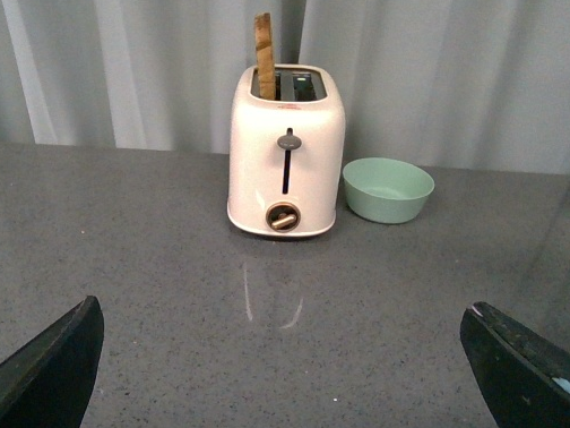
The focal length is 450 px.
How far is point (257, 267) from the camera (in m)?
0.512
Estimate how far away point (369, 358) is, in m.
0.403
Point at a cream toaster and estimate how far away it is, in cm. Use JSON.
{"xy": [287, 139], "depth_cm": 46.2}
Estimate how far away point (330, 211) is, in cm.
53.8
